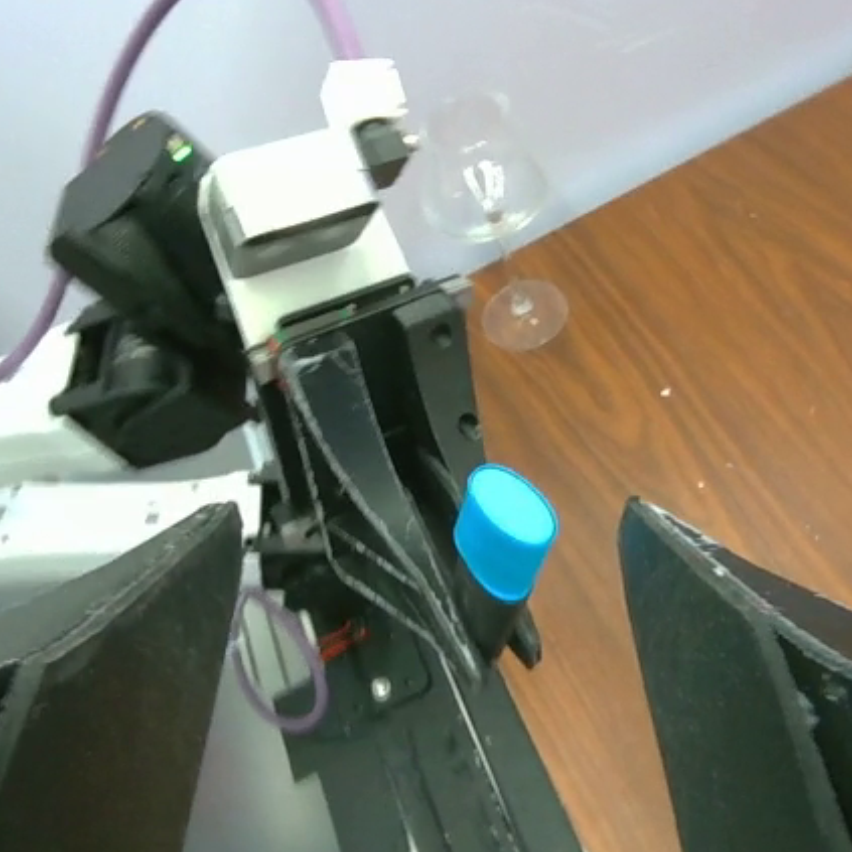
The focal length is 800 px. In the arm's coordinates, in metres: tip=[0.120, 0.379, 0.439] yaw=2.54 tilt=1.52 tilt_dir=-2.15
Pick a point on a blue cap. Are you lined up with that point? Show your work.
Blue cap: pixel (506, 526)
Spot straight below the gripper: (637, 849)
Error right in the image ~ 0.006 m (measured in the arm's xy plane; from this camera angle, the point appears left of the landing spot)
Error up in the image ~ 0.019 m
Image right, in the arm's axes = (cos(yaw), sin(yaw)) = (cos(2.54), sin(2.54)) = (-0.824, 0.566)
Image up, in the arm's axes = (-sin(yaw), cos(yaw)) = (-0.566, -0.824)
Move = error right * image right + error up * image up = 0.006 * (-0.824, 0.566) + 0.019 * (-0.566, -0.824) = (-0.016, -0.012) m
Goal = tip + move = (0.120, 0.379) + (-0.016, -0.012) = (0.104, 0.367) m
Length of the move = sqrt((-0.016)**2 + (-0.012)**2) = 0.02000 m
Lined up (within 0.02 m)? 0.02000 >= 0.02, so no
